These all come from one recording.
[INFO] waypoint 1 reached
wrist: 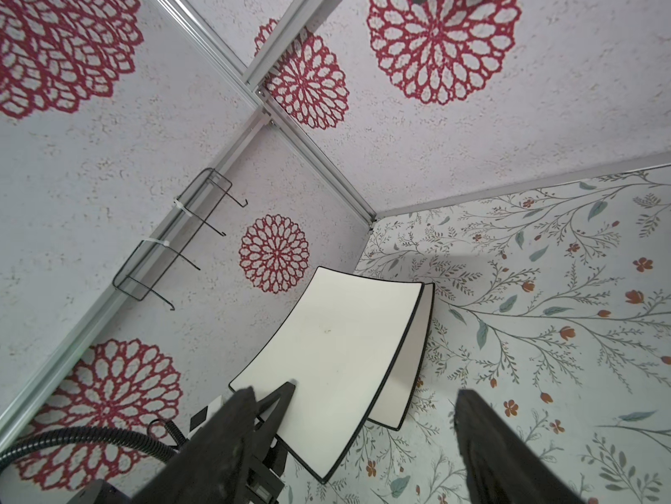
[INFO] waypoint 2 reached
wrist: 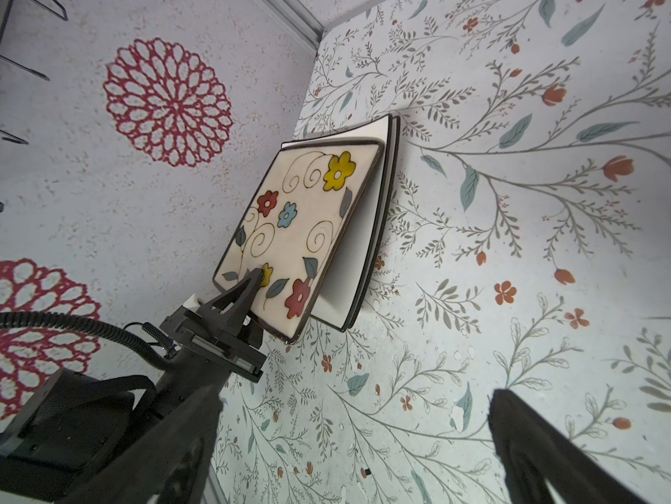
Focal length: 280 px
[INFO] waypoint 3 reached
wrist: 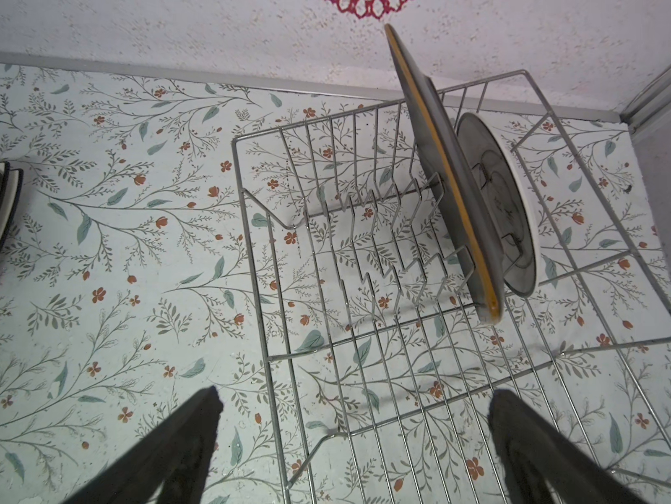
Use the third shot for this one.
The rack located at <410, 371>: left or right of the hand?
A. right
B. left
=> A
